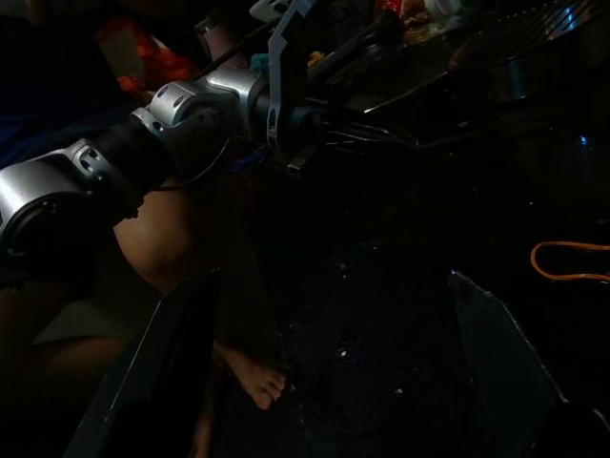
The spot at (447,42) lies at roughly 48.3 centimetres from the camera.
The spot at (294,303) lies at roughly 23.5 centimetres from the camera.
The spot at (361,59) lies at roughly 58.3 centimetres from the camera.
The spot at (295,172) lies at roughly 29.4 centimetres from the camera.
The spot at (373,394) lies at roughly 16.0 centimetres from the camera.
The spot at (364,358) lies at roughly 17.8 centimetres from the camera.
